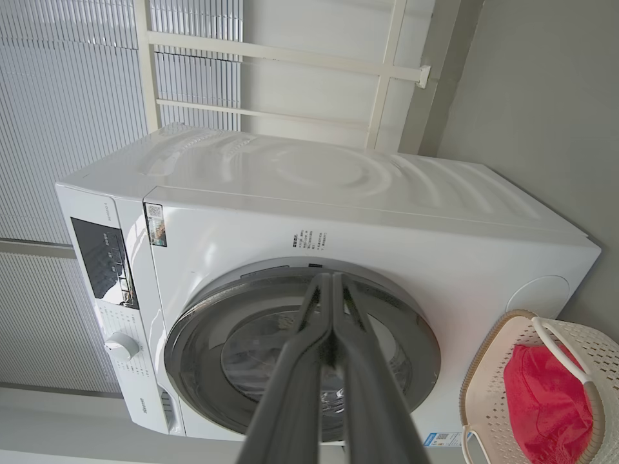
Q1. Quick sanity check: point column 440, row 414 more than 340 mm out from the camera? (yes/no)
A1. yes

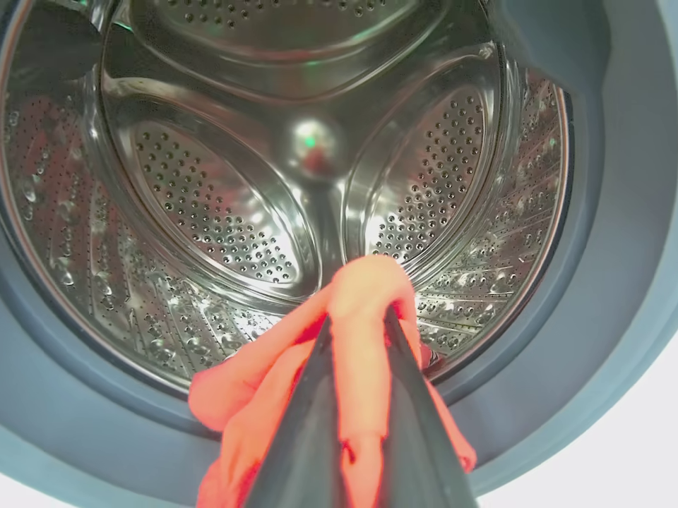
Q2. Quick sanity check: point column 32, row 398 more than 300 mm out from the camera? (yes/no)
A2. no

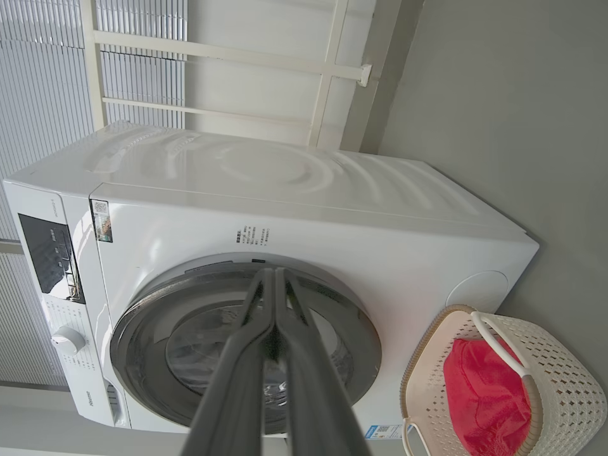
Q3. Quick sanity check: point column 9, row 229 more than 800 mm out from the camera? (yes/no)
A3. yes

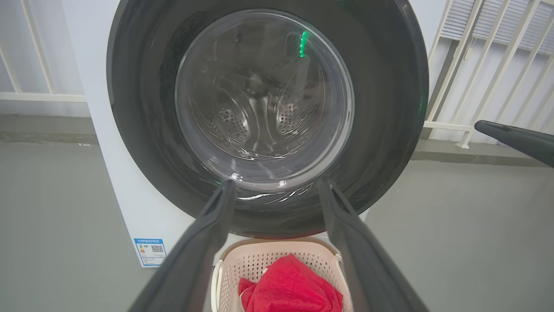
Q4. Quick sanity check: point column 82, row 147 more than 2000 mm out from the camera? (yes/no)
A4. no

